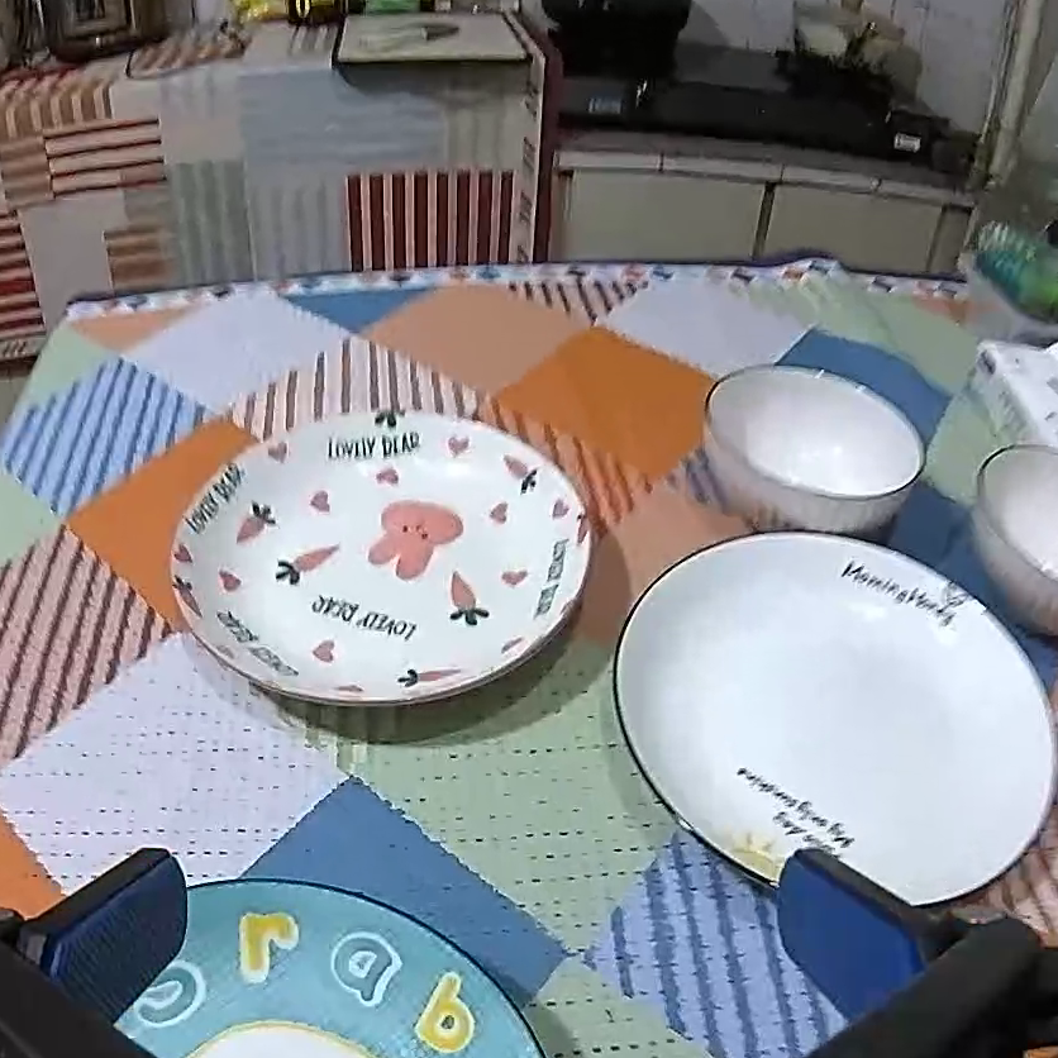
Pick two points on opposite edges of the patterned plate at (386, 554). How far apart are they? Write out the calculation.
Actual span: about 19.2 cm
Edge pixels: (174, 576), (587, 539)
Apparent span = sqrt((587 - 174)^2 + (576 - 539)^2) = 415 px
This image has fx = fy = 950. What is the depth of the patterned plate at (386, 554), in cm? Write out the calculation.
Distance from the camera = focal length * actual span / apparent span = 950 * 19.2 / 415 = 44.0 cm
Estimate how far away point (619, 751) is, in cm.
39.0
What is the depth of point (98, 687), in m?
0.408
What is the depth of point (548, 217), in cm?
131.2
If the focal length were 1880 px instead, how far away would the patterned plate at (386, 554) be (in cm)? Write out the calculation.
Distance from the camera = focal length * actual span / apparent span = 1880 * 19.2 / 415 = 87.0 cm
